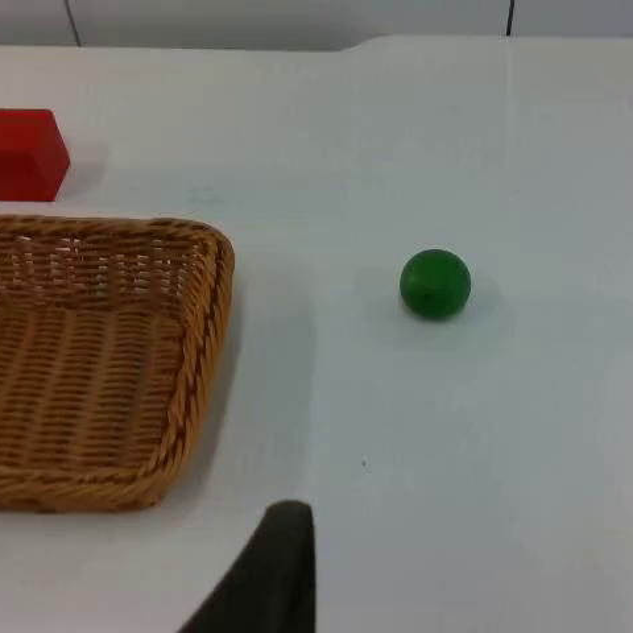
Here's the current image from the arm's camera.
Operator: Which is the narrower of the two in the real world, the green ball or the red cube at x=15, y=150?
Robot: green ball
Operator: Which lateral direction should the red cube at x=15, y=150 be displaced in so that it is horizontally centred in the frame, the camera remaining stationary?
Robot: right
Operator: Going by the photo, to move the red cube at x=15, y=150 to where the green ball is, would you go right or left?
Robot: right
